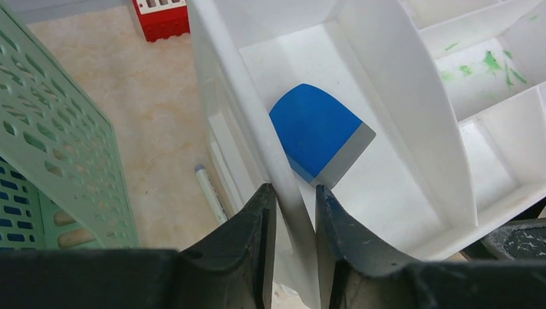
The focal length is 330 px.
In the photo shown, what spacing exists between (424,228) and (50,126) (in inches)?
9.59

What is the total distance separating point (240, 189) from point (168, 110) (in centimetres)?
22.2

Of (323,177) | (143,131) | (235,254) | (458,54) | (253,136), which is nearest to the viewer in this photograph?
(235,254)

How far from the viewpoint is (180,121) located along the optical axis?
402 mm

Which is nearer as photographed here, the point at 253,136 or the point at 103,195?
the point at 253,136

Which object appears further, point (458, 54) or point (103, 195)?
point (103, 195)

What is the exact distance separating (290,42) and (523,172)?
0.175m

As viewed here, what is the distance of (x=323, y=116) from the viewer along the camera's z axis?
188 millimetres

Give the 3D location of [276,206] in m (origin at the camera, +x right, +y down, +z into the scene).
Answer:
(0.002, 0.021, 0.135)

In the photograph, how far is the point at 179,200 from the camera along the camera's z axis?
37.6 centimetres

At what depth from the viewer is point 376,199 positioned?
19.3 cm

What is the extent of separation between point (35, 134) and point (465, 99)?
0.892ft

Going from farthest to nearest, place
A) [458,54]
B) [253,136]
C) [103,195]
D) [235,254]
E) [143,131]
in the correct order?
[143,131] > [103,195] > [458,54] > [253,136] > [235,254]

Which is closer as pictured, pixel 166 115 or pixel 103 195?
pixel 103 195

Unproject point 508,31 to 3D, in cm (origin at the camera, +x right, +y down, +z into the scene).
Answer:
(17.3, -9.1, 23.0)

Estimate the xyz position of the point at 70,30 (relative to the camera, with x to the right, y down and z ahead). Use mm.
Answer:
(-247, -152, 416)

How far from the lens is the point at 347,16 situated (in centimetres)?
20.9

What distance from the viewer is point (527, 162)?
20.3cm

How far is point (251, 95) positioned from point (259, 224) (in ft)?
0.195

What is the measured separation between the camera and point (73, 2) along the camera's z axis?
16.85 inches

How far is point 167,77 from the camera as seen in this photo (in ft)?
1.362

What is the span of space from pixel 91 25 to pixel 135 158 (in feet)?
0.600

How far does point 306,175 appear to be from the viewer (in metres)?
0.181
